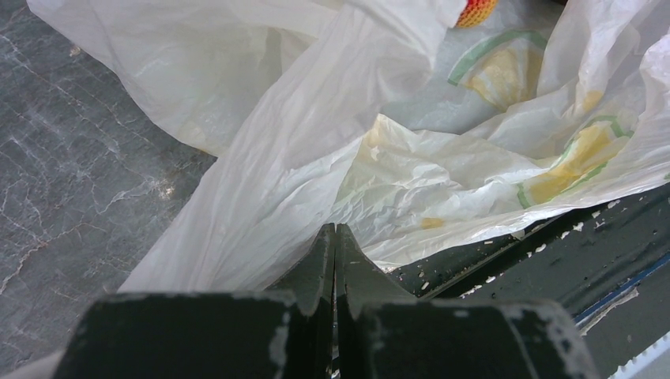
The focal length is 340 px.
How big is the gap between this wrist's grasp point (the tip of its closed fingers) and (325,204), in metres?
0.01

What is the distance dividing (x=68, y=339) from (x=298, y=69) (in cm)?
15.7

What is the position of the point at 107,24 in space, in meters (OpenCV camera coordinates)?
(-0.095, -0.068, 0.137)

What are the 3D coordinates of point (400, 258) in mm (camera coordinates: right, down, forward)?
(31, 35, 178)

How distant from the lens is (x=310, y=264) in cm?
10.0

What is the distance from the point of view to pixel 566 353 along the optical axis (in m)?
0.03

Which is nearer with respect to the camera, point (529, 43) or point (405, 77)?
point (405, 77)

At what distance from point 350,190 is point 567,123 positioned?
4.88 inches

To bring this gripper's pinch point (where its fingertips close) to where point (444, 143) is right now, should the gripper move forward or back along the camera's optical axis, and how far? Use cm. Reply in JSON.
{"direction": "forward", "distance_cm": 3.2}

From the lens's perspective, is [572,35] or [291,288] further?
[572,35]

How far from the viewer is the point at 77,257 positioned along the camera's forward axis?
151 millimetres

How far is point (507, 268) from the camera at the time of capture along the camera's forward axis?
0.703 feet

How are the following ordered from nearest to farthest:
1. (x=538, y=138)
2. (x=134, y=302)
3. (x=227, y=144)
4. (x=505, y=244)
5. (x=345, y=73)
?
(x=134, y=302)
(x=345, y=73)
(x=227, y=144)
(x=538, y=138)
(x=505, y=244)

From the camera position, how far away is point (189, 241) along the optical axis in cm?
13.9

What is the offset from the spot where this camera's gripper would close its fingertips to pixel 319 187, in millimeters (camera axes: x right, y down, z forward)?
(-7, -20, -5)

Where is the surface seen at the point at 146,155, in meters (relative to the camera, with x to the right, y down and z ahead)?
(-0.089, -0.017, 0.156)

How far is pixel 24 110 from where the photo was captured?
5.60 inches

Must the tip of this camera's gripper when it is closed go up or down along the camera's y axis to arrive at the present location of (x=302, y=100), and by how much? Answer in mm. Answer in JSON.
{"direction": "up", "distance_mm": 54}

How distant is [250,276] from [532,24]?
0.21m

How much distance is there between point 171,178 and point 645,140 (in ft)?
0.75

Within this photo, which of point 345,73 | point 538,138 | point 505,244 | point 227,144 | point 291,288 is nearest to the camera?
point 291,288

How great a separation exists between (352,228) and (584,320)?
0.601ft

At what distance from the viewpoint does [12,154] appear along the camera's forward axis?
142mm

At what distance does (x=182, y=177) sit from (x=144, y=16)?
0.226ft

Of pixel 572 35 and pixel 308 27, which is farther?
pixel 572 35

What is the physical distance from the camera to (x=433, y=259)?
213mm

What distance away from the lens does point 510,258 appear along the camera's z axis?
21.8 cm
